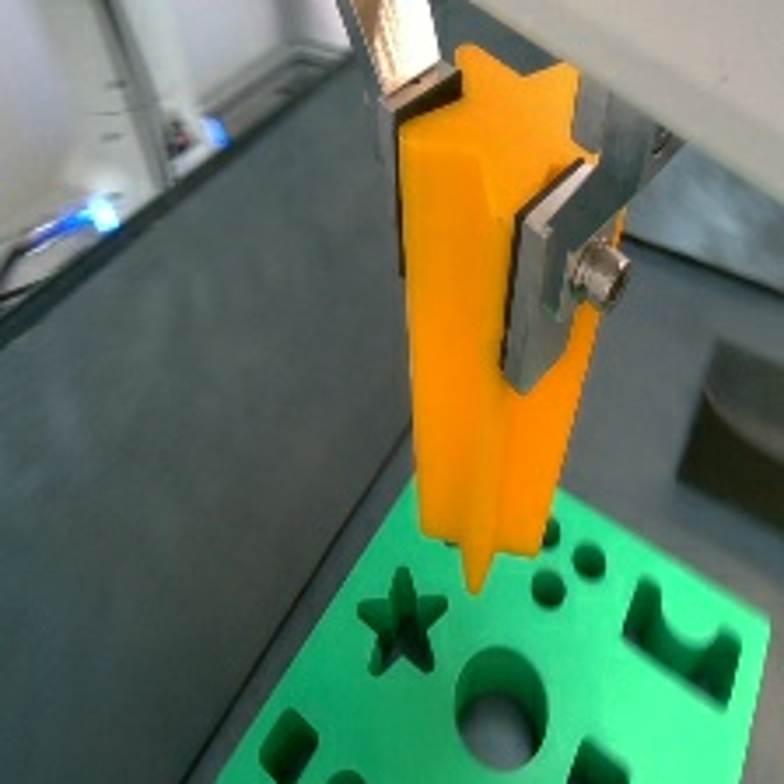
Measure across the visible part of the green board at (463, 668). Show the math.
Real size ≈ 27.1 cm
Edge pixels: (288, 668), (761, 668)
Size in the image = 761 - 288 = 473 px
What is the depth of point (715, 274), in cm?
57.6
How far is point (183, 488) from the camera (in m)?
0.352
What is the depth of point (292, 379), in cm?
40.8
